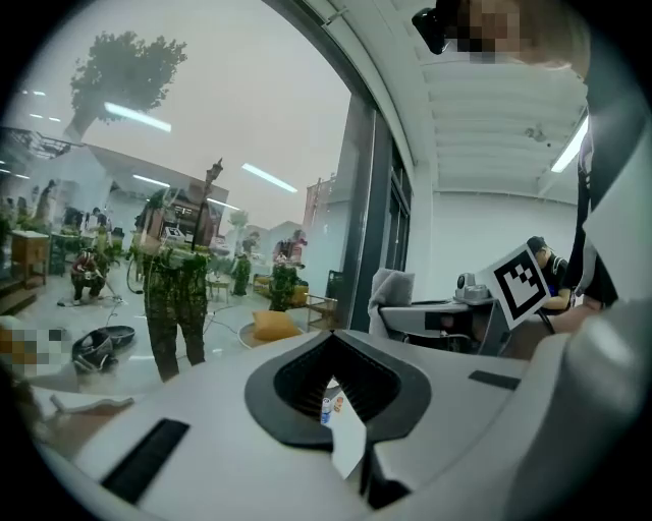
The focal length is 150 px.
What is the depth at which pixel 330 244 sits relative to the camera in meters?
0.866

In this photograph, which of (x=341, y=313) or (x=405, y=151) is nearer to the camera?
(x=341, y=313)

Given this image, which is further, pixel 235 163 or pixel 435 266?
pixel 435 266

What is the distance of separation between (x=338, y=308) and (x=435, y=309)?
0.814 metres

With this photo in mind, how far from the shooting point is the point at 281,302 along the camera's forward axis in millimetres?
632

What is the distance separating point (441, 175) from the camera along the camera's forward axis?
193.0cm

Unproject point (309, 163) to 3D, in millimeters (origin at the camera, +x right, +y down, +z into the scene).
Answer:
(-96, -508, 750)

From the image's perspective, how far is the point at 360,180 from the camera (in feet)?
3.203

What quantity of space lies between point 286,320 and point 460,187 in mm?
3005

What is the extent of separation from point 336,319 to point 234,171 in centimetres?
90.9

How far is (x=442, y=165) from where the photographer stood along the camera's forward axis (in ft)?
5.689

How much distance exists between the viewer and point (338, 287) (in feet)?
2.987

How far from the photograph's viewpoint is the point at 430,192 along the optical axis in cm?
151.7

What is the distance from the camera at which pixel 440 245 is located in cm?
215.3

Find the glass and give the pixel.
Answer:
(153, 153)

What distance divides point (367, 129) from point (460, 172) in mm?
1878

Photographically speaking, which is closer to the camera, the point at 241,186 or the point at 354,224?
the point at 241,186

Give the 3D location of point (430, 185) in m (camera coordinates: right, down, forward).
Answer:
(1.216, -0.847, 1.517)
